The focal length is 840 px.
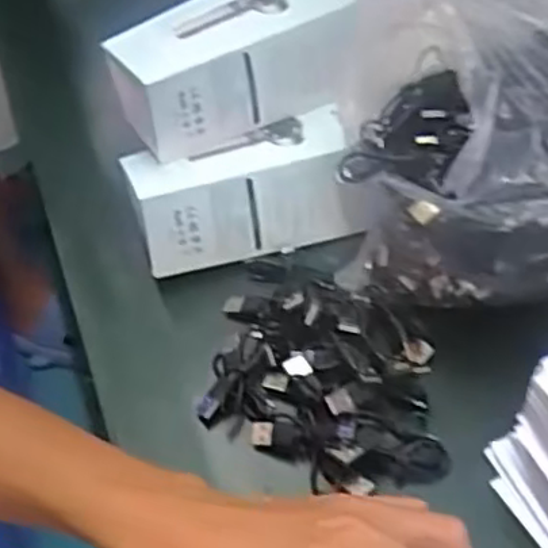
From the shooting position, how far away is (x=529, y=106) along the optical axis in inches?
16.08

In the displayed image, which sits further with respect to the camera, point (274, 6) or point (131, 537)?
point (274, 6)

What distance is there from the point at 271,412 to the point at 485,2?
24.1 cm

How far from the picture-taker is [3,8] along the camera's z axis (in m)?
0.980

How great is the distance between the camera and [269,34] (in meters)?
0.537

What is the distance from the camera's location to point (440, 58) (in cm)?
45.7

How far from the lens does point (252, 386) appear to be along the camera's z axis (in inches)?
18.61

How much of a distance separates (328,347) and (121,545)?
0.159 metres

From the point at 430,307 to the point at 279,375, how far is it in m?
0.099

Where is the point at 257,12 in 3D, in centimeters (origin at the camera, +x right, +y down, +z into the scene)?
(-1.0, -16.5, 53.0)

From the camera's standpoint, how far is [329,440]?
426mm

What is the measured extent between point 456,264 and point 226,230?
0.151 m

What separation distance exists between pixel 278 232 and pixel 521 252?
0.163 m

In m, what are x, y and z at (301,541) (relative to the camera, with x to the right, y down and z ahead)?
(0.011, 0.108, 0.337)

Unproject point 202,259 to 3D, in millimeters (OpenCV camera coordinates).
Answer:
(-45, -9, 531)

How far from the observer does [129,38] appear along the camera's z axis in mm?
537

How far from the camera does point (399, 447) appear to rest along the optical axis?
433 millimetres

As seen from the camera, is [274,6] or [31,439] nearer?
[31,439]

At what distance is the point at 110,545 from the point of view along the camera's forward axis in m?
0.365

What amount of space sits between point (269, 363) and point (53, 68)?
1.655ft
